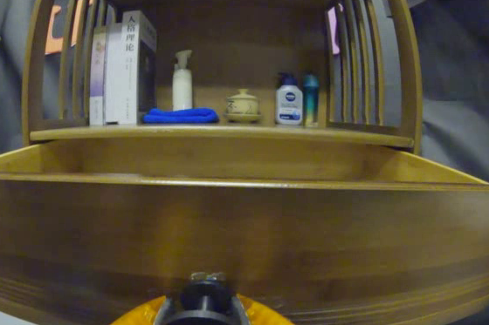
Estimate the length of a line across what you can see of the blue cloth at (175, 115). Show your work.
Physical size ≈ 14.1 cm
Endpoints: (144, 115), (217, 115)
Apparent size = 217 − 144 = 73 px
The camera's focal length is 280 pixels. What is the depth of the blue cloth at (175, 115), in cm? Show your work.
Depth = focal length × physical size / apparent size = 280 × 14.1 / 73 = 54.1 cm
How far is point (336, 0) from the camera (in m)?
0.454
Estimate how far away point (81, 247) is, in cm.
14.7
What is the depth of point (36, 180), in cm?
13.7
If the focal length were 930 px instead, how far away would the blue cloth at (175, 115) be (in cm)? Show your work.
Depth = focal length × physical size / apparent size = 930 × 14.1 / 73 = 179.6 cm
